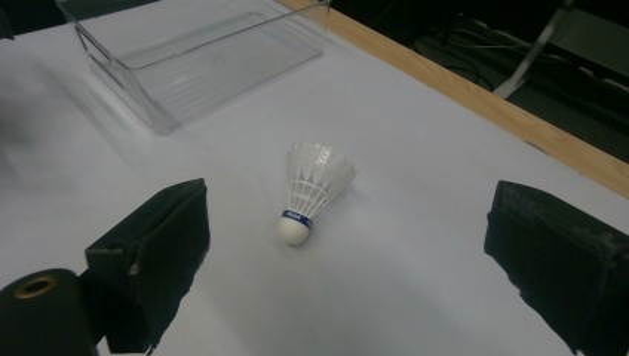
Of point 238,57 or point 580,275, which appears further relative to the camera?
point 238,57

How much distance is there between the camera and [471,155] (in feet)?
1.169

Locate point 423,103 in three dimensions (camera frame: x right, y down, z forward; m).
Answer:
(0.138, -0.094, 0.405)

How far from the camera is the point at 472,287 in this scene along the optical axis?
0.854 ft

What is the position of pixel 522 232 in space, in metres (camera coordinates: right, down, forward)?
(0.049, 0.013, 0.076)

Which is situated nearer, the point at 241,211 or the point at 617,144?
the point at 241,211

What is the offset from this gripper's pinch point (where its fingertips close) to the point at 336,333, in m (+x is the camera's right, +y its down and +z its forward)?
(0.007, 0.104, 0.115)

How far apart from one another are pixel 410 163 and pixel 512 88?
5.240ft

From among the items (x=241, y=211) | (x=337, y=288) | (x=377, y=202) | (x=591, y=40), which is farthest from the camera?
(x=591, y=40)

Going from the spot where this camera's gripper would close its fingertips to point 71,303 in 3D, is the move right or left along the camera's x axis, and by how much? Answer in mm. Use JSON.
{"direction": "left", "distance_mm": 49}

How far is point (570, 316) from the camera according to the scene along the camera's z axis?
2.56 inches

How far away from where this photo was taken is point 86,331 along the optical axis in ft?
0.160

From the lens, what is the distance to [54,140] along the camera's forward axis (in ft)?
1.001

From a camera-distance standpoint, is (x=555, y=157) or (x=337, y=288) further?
(x=555, y=157)

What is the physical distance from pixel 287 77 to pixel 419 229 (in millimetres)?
245

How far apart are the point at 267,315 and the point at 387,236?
0.120 meters

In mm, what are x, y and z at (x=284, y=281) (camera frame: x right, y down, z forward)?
(-23, 79, 247)

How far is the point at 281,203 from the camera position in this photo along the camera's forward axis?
0.290m

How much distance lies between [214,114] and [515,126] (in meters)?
0.384

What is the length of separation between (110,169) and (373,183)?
0.802 feet

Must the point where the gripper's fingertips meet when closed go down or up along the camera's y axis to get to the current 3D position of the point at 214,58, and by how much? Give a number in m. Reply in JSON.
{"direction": "up", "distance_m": 0.123}

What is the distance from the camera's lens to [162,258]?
6.7 cm

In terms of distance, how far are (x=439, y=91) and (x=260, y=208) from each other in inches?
12.77

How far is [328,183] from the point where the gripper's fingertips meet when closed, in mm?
149

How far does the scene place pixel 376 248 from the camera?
273mm

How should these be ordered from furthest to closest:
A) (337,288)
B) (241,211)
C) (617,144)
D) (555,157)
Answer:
1. (617,144)
2. (555,157)
3. (241,211)
4. (337,288)

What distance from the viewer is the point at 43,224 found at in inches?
9.94
